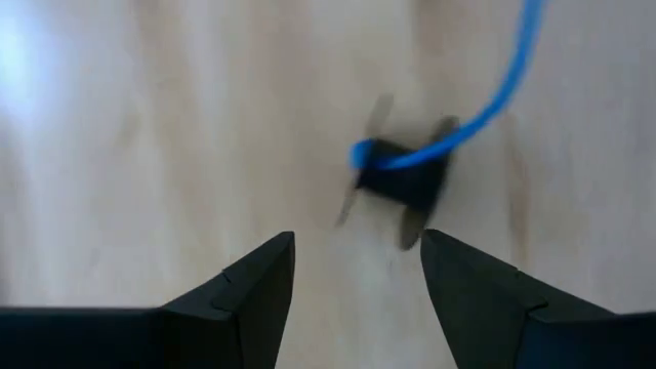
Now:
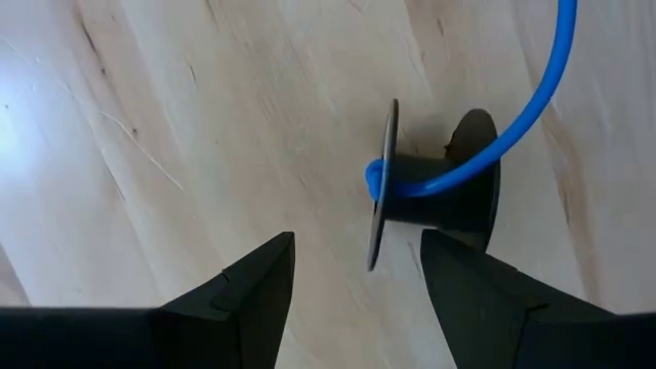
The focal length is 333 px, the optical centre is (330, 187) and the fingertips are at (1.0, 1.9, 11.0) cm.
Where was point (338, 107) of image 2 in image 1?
[342, 95]
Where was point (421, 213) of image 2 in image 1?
[388, 186]
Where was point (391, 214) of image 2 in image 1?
[365, 184]
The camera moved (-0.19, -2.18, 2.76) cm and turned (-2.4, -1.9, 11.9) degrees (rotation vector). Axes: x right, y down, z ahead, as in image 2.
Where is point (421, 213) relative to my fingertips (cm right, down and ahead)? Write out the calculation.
Same point in image 1: (388, 186)
Lens distortion: small
Corrected for the turn = (388, 186) rotated by (2.4, 1.9, -11.9) degrees = (397, 159)
Disparity in y = 159 − 213 = -54 px
Pixels from centre = 159 − 187 = -28 px
Depth = (focal length × move down − pixels from centre × move ahead) ÷ disparity = (333 × (-2.18) − (-28) × 2.76) ÷ (-54) = (-725.94 − (-77.28)) ÷ (-54) = -648.66 ÷ (-54) = 12.0 cm
Right of the camera = (x − centre x) × depth ÷ focal length = (421 − 330) × 12.0 ÷ 333 = 3.3 cm
Down from the camera = (y − centre y) × depth ÷ focal length = (213 − 187) × 12.0 ÷ 333 = 0.9 cm
From the fingertips = (right, down, depth) − fingertips = (3.3, 0.9, 12.0) − (1.0, 1.9, 11.0) = (2.3, -1.0, 1.0) cm
Would the fingertips close on that exact spot? maybe
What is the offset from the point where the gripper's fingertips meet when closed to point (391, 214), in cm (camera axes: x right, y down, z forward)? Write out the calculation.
Same point in image 1: (365, 184)
Lens distortion: small
Corrected for the turn = (365, 184) rotated by (2.4, 1.9, -11.9) degrees = (373, 162)
Disparity in y = 162 − 214 = -52 px
Pixels from centre = 162 − 187 = -25 px
Depth = (focal length × move down − pixels from centre × move ahead) ÷ disparity = (333 × (-2.18) − (-25) × 2.76) ÷ (-52) = (-725.94 − (-69)) ÷ (-52) = -656.94 ÷ (-52) = 12.6 cm
Right of the camera = (x − centre x) × depth ÷ focal length = (391 − 330) × 12.6 ÷ 333 = 2.3 cm
Down from the camera = (y − centre y) × depth ÷ focal length = (214 − 187) × 12.6 ÷ 333 = 1.0 cm
From the fingertips = (right, down, depth) − fingertips = (2.3, 1.0, 12.6) − (1.0, 1.9, 11.0) = (1.3, -0.9, 1.6) cm
Would the fingertips close on that exact spot? no
